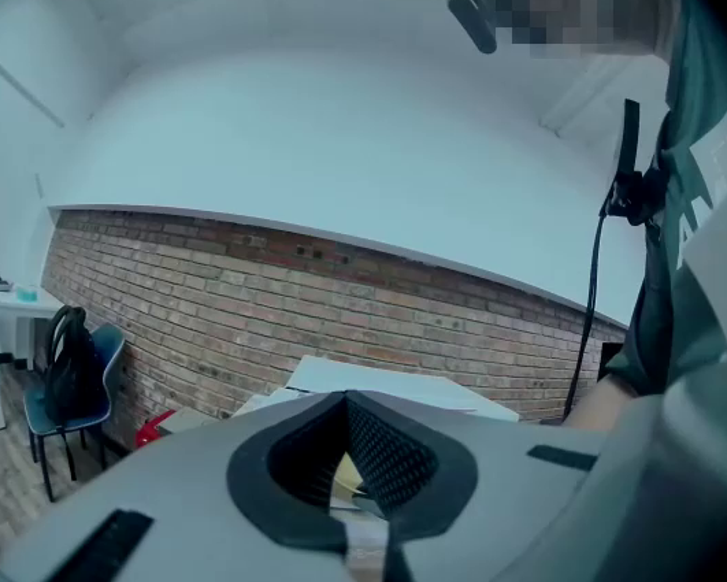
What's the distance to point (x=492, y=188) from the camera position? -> ~874 mm
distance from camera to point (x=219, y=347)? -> ~724 mm
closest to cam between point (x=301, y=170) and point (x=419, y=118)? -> Point (x=301, y=170)
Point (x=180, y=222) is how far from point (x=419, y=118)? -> ~1306 mm
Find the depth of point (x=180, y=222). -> ~761 mm
